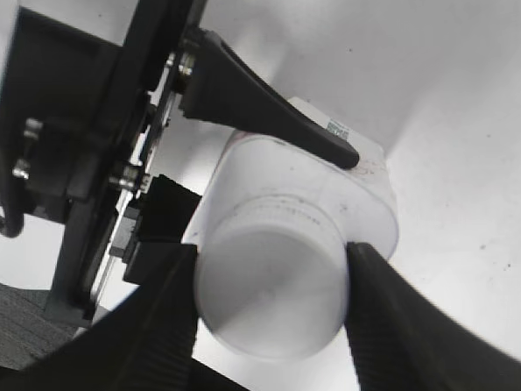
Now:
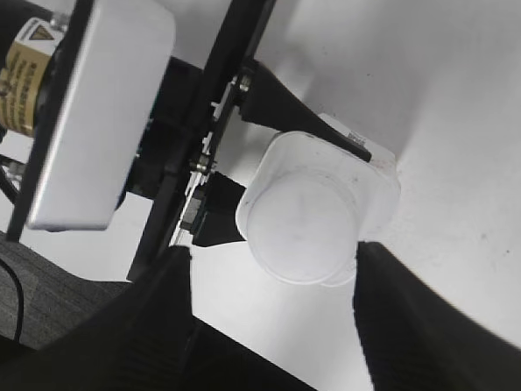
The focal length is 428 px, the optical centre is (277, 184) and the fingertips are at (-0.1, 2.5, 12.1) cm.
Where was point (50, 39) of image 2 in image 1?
out of view
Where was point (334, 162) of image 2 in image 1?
[316, 182]
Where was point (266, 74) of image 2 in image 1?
[215, 53]
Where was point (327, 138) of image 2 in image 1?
[303, 145]
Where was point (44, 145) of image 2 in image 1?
out of view
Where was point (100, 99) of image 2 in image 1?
out of view
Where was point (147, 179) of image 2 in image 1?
[49, 202]
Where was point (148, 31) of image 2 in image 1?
out of view
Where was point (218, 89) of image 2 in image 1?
[146, 75]
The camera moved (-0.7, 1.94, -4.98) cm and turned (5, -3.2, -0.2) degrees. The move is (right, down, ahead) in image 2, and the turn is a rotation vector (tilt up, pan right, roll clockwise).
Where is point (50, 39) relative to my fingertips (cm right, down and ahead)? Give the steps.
Same point in image 1: out of view, so can't triangulate
Depth ≈ 17.4 cm
Right of the camera ≈ -9.1 cm
Down from the camera ≈ -5.8 cm
From the fingertips = (right, down, depth) − fingertips = (-9.1, -5.8, 17.4) − (-0.1, 2.5, 12.1) = (-9.0, -8.3, 5.3) cm
Between the fingers? no
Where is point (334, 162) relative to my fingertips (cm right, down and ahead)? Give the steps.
Same point in image 1: (316, 182)
Lens distortion: small
Corrected for the turn = (316, 182) rotated by (-5, 3.2, 0.2) degrees = (340, 220)
Disparity in y = 220 − 162 = 58 px
Pixels from centre = 220 − 184 = 36 px
Depth = (focal length × move down − pixels from centre × move ahead) ÷ disparity = (428 × 1.94 − 36 × (-4.98)) ÷ 58 = (830.32 − (-179.28)) ÷ 58 = 1009.6 ÷ 58 = 17.4 cm
Right of the camera = (x − centre x) × depth ÷ focal length = (334 − 277) × 17.4 ÷ 428 = 2.3 cm
Down from the camera = (y − centre y) × depth ÷ focal length = (162 − 184) × 17.4 ÷ 428 = -0.9 cm
From the fingertips = (right, down, depth) − fingertips = (2.3, -0.9, 17.4) − (-0.1, 2.5, 12.1) = (2.4, -3.4, 5.3) cm
Between the fingers? no
